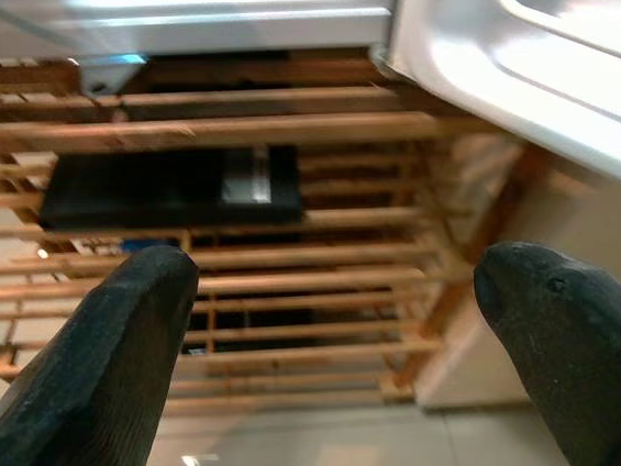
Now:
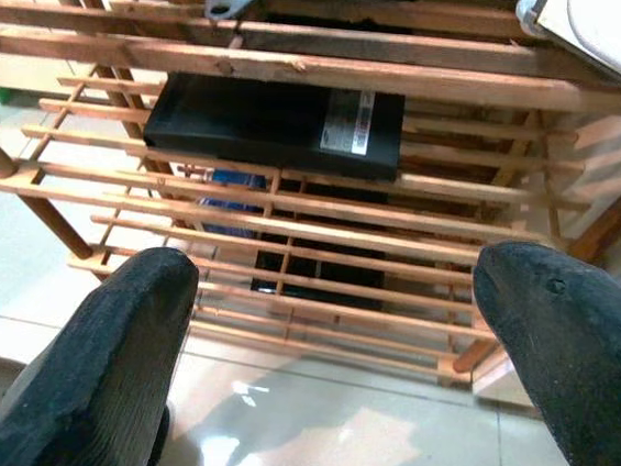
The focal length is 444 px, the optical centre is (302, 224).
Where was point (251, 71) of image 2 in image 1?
[140, 142]
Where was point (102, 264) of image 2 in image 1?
[10, 364]
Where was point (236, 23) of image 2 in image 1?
[119, 99]
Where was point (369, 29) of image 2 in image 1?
[248, 88]
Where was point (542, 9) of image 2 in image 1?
[387, 53]
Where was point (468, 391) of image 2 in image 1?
[413, 404]
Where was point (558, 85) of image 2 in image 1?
[418, 115]
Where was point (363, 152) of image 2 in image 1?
[267, 199]
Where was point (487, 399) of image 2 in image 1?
[433, 407]
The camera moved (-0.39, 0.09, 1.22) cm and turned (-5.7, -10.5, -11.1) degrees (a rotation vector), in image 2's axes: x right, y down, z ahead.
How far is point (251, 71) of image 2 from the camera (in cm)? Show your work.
In image 1: (140, 142)
Lens distortion: small
Corrected for the turn = (140, 142) rotated by (5.7, 10.5, 11.1) degrees = (246, 79)
Disparity in y = 79 − 71 = 8 px, too small to triangulate
Depth ≈ 28.1 cm
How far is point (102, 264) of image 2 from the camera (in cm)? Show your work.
In image 1: (10, 364)
Lens distortion: small
Corrected for the turn = (10, 364) rotated by (5.7, 10.5, 11.1) degrees = (105, 262)
Disparity in x = 105 − 102 = 3 px, too small to triangulate
Depth ≈ 70.8 cm
